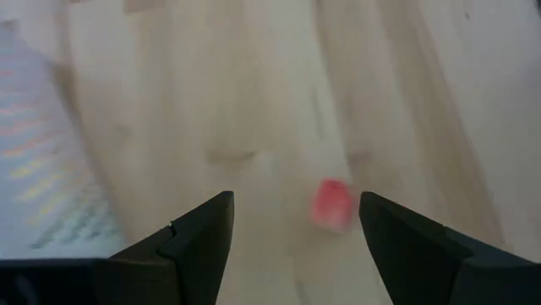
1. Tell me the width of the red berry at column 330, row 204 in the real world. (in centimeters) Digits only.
3.3
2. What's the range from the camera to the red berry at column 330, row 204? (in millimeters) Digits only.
218
